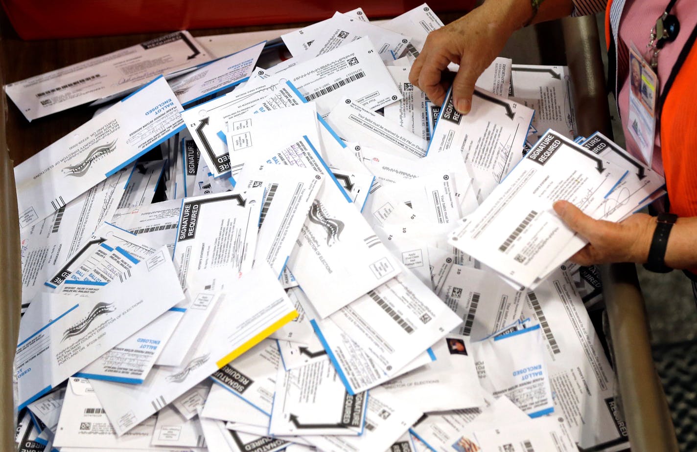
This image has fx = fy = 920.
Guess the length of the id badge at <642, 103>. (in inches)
4.8 in
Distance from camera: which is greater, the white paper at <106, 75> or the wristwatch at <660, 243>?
the white paper
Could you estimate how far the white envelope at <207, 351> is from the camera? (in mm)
917 mm
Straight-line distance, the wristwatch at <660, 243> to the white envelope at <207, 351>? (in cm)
45.1 cm
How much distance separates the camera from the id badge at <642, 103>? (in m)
0.923 m
